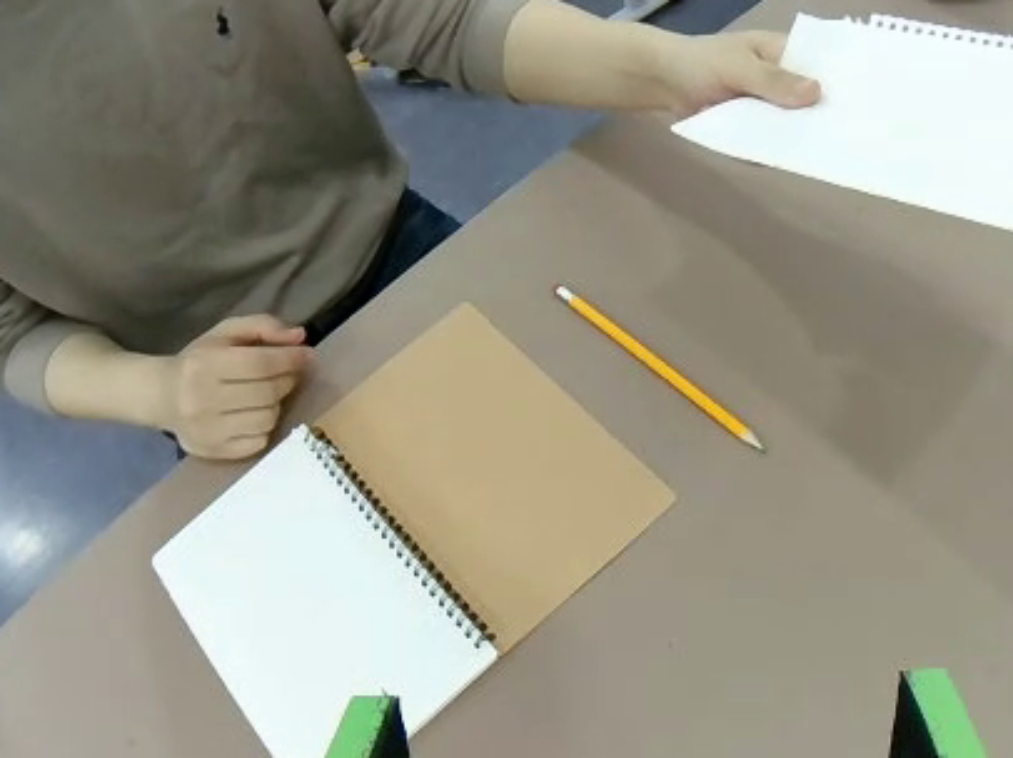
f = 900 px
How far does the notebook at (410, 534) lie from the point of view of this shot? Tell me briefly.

About 545 mm from the camera.

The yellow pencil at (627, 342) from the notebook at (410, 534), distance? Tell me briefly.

Around 183 mm.

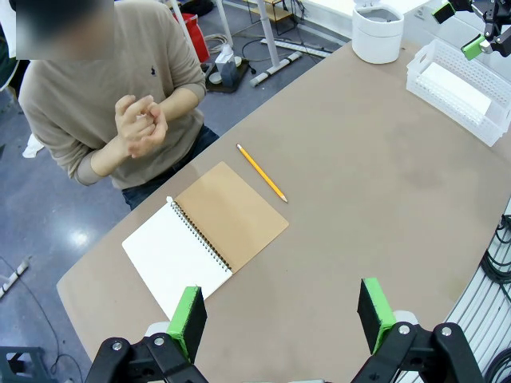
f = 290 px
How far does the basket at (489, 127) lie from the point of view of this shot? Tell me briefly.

About 483 mm from the camera.

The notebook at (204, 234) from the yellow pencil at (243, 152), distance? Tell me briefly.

Around 196 mm.

